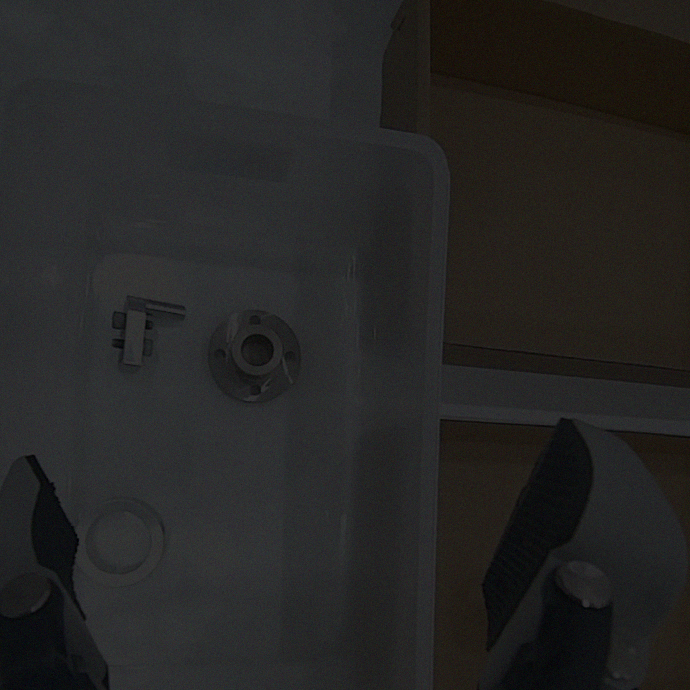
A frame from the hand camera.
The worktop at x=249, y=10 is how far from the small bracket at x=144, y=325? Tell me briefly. Roughly 9.0 inches in a straight line.
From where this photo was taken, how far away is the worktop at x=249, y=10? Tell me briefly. Approximately 12.7 inches.
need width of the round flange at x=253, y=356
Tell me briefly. The round flange at x=253, y=356: about 2.2 inches.
